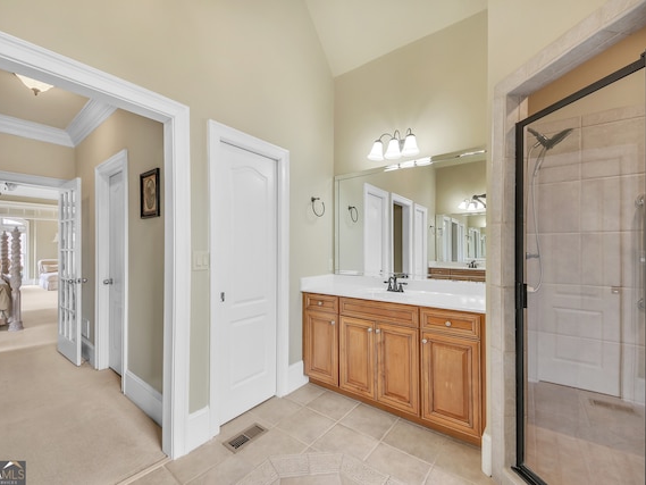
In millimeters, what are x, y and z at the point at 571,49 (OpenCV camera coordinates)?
(1046, -814, 1273)

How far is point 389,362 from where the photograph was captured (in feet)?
7.41

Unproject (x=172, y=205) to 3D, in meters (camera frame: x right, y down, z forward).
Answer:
(-0.94, -0.23, 1.81)

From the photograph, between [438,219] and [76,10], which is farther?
[438,219]

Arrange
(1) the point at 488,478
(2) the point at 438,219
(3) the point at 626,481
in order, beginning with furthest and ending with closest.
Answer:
(2) the point at 438,219, (1) the point at 488,478, (3) the point at 626,481

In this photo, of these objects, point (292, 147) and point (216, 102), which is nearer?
point (216, 102)

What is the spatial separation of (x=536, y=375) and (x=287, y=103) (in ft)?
8.88

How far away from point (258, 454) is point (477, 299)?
186cm

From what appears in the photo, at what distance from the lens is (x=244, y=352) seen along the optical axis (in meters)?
2.33

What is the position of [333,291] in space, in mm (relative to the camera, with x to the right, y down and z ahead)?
(87, 435, 2643)

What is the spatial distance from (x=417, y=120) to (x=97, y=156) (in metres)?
3.32

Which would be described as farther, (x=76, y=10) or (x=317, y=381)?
(x=317, y=381)

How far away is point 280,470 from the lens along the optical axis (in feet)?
5.64

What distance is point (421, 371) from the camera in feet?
6.88

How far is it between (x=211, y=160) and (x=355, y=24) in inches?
80.8

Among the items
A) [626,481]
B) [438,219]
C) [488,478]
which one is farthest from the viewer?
[438,219]

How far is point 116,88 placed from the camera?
1.54 meters

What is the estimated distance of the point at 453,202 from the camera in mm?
2531

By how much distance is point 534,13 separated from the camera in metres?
1.46

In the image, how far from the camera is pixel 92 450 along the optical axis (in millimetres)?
1877

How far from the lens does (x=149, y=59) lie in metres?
1.70

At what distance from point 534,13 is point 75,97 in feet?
12.2

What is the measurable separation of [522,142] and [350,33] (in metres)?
2.13
